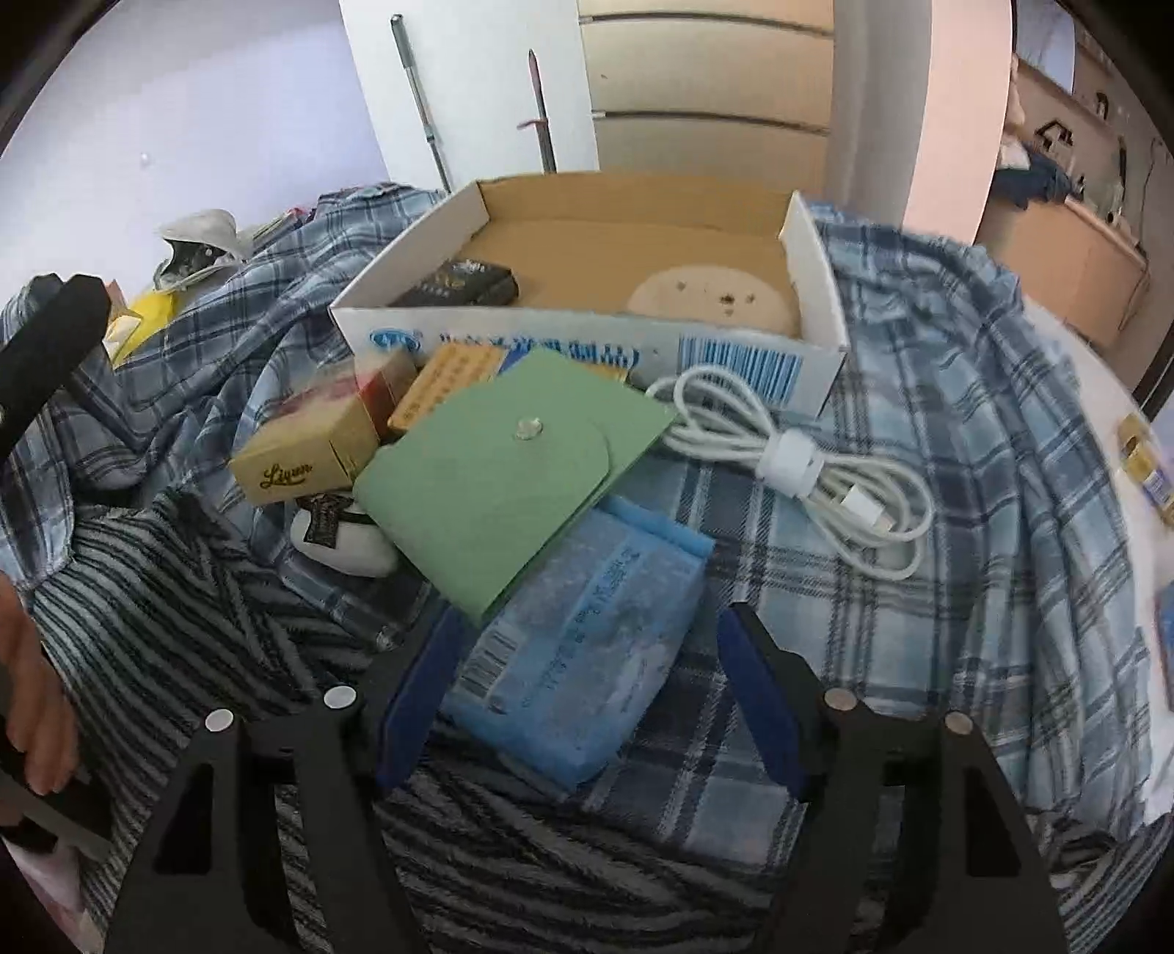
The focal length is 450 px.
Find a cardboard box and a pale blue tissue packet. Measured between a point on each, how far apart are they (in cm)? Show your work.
Cardboard box: at (580, 240), depth ≈ 27.5 cm
Pale blue tissue packet: at (556, 684), depth ≈ 9.9 cm
Gap in the image plane ≈ 21.6 cm
Depth gap = 27.5 − 9.9 = 17.6 cm
Straight-line distance = √(gap in the image plane² + depth gap²) = √(21.6² + 17.6²) = 27.9 cm
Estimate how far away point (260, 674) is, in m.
0.11
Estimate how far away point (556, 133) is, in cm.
114.6
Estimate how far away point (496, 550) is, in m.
0.12
